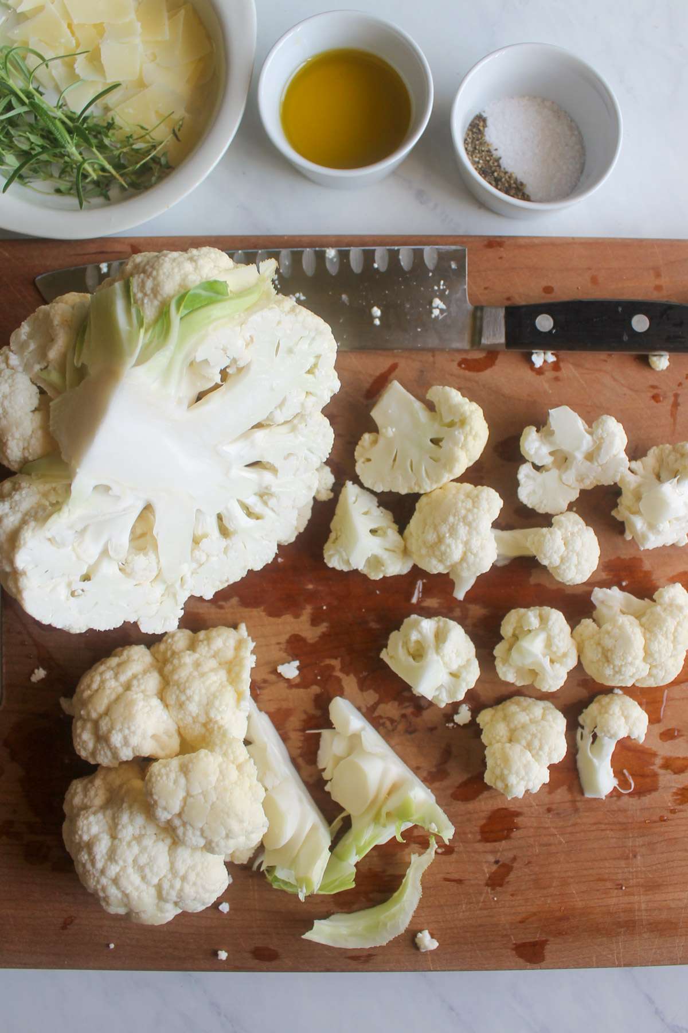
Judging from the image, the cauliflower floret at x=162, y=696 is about eight centimetres long.
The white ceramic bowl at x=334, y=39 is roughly seven centimetres across.
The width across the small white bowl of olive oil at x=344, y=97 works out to seven centimetres.
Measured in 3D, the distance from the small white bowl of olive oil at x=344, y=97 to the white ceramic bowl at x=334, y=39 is two centimetres.
